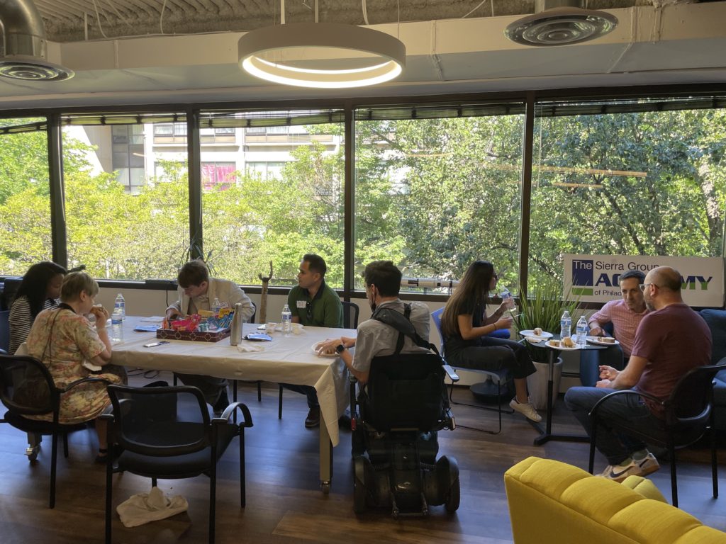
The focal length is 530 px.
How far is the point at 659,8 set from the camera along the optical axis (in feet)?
11.1

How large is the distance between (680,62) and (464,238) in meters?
2.21

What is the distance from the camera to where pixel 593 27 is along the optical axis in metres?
2.35

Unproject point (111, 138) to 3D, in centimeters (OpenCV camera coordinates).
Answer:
(-276, -147, 578)

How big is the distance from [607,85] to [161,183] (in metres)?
4.49

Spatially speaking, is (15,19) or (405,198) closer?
(15,19)

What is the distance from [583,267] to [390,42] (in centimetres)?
336

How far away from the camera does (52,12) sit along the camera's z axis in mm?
4402

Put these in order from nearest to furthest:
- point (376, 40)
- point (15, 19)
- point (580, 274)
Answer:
1. point (376, 40)
2. point (15, 19)
3. point (580, 274)

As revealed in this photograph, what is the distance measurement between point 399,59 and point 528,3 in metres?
2.29

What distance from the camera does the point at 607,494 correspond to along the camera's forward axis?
1.20 metres

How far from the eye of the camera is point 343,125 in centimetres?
524

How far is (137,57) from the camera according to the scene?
13.9 ft

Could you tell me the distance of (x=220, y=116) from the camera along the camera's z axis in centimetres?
550

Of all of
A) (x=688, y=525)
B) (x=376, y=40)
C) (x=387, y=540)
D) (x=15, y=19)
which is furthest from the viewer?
(x=15, y=19)

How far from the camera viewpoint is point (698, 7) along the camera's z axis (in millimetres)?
3367

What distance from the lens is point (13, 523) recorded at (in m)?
2.62

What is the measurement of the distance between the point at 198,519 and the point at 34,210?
4.88 m

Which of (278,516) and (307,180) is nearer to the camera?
(278,516)

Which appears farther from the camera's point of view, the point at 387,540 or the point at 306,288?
the point at 306,288

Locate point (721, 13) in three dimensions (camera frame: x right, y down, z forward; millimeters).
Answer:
(2285, -1652, 3357)

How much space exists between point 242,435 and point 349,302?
247cm

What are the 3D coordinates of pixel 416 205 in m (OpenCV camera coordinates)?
(0.52, -0.65, 5.16)
